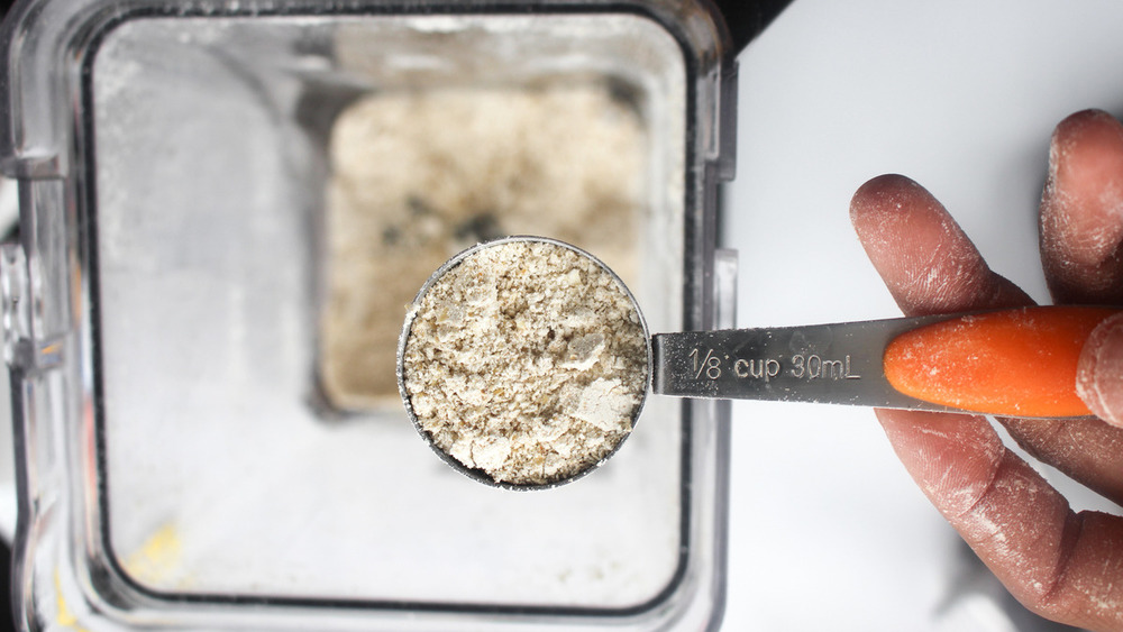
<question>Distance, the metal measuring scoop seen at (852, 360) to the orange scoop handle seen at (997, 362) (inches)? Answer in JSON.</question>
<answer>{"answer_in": 1.0}</answer>
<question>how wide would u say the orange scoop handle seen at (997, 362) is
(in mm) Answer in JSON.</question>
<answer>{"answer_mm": 19}</answer>
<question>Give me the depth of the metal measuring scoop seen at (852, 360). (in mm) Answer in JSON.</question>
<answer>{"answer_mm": 148}</answer>
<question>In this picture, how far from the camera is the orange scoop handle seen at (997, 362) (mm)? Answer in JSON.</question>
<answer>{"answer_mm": 143}</answer>
